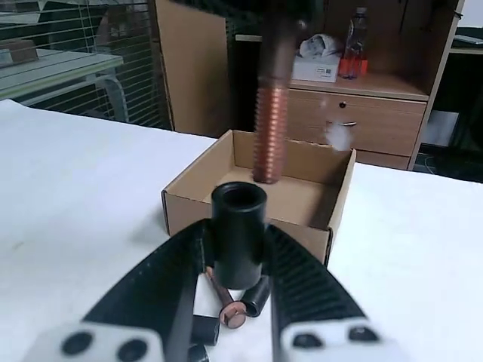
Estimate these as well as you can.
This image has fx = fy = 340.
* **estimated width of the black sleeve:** 0.02 meters
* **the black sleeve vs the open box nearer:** The black sleeve
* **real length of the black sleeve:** 0.04 meters
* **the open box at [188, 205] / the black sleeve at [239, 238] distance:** 0.19 meters
